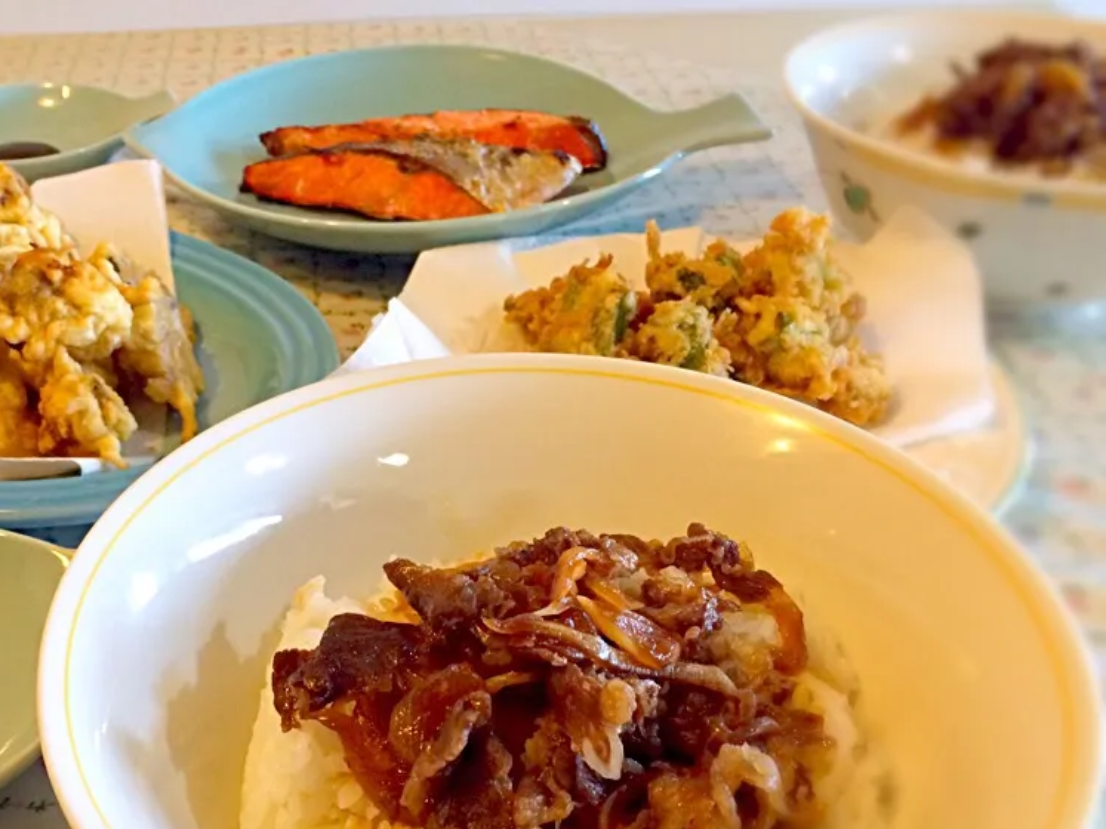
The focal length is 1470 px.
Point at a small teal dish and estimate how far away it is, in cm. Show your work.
Pixel: (422, 89)
Edge pixels: (129, 142), (769, 129)
Size in the image = sqrt((769 - 129)^2 + (142 - 129)^2) = 640 px
Actual size: about 25.9 cm
Depth = focal length * actual size / size in the image = 1470 * 25.9 / 640 = 59.5 cm
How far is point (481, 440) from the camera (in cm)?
36.3
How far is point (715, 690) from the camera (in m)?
0.312
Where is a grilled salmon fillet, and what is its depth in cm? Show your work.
Pixel: (453, 129)
Edge pixels: (261, 135), (601, 135)
Size in the image = 601 - 261 = 340 px
Actual size: about 13.4 cm
Depth = focal length * actual size / size in the image = 1470 * 13.4 / 340 = 57.9 cm
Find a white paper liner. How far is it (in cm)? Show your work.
Pixel: (880, 268)
Edge pixels: (400, 295), (982, 326)
Size in the image = sqrt((982 - 400)^2 + (326 - 295)^2) = 583 px
Actual size: about 17.8 cm
Depth = focal length * actual size / size in the image = 1470 * 17.8 / 583 = 44.9 cm
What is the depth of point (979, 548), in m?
0.310
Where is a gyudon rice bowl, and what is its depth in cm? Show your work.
Pixel: (561, 783)
Edge pixels: (242, 792), (886, 779)
Size in the image = sqrt((886 - 242)^2 + (792 - 779)^2) = 644 px
Actual size: about 13.5 cm
Depth = focal length * actual size / size in the image = 1470 * 13.5 / 644 = 30.8 cm
